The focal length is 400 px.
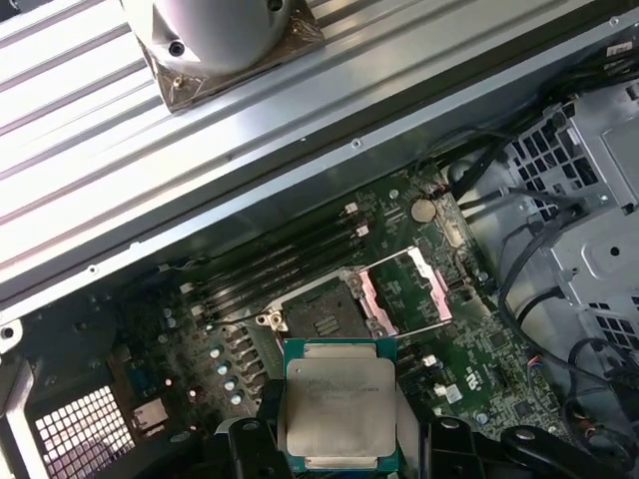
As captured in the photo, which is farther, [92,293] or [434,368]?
[434,368]

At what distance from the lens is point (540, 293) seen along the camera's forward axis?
33.9 cm

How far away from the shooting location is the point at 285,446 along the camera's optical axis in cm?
14.9

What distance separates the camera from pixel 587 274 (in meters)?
0.246

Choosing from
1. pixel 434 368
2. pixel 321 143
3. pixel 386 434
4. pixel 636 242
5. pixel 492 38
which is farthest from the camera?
pixel 492 38

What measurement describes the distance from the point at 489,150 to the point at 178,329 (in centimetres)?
30.6

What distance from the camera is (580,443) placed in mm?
309

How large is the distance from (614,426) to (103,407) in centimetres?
39.5

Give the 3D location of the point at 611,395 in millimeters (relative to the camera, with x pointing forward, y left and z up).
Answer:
(323, -243, -125)

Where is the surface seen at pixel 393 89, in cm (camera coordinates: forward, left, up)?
(35.9, -7.0, 14.1)

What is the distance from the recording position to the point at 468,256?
0.330 metres

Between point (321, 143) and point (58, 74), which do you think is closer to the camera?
point (321, 143)

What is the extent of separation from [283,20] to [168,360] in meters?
0.310

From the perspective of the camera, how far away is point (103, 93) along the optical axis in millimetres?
375

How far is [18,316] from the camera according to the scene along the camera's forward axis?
0.610ft

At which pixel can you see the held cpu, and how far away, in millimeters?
[337, 409], 153 millimeters

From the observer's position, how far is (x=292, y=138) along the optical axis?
363 millimetres

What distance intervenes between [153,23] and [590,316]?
434mm
